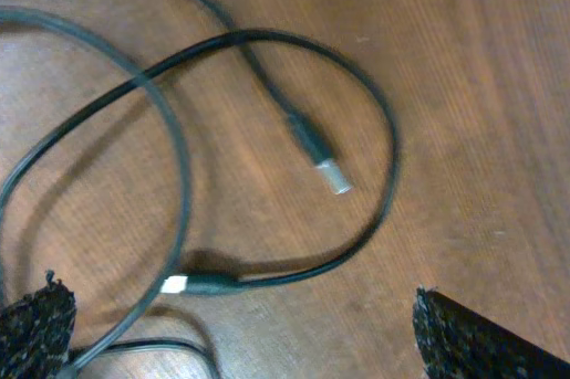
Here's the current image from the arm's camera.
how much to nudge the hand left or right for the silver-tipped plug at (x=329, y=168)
31 millimeters to the right.
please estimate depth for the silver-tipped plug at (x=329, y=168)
139 millimeters.
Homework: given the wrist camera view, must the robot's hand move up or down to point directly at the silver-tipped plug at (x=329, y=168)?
Up.
